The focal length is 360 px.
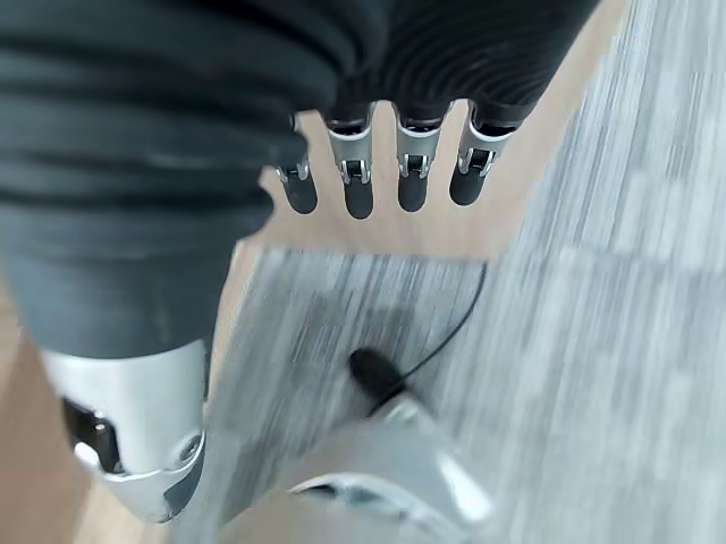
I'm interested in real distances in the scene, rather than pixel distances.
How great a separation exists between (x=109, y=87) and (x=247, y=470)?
656mm

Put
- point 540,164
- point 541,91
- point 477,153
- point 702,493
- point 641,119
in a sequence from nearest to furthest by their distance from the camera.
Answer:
1. point 541,91
2. point 477,153
3. point 540,164
4. point 702,493
5. point 641,119

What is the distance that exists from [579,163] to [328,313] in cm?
51.6

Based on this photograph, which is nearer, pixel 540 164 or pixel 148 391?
pixel 148 391

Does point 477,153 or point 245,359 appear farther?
point 245,359

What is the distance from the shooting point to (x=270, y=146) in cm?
6.4

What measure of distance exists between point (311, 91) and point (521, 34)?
0.04m

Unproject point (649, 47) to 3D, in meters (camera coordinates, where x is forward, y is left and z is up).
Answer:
(0.674, -0.583, 0.460)

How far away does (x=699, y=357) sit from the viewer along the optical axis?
0.54m

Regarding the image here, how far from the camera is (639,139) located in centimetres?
63.1

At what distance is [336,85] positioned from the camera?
0.07 metres

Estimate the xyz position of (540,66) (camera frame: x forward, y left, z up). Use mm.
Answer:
(70, -38, 43)

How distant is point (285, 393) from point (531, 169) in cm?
49.6

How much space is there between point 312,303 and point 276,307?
2.68 inches

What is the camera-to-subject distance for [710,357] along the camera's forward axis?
0.53 m

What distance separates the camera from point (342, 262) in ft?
2.15

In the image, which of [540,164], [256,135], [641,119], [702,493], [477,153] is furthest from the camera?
[641,119]

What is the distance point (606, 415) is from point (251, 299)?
1.984 feet

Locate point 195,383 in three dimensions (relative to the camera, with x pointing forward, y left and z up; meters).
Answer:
(0.079, 0.032, -0.021)

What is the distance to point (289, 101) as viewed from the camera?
0.201ft

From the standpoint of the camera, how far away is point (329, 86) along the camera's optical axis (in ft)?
0.22

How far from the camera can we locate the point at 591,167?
0.63 metres
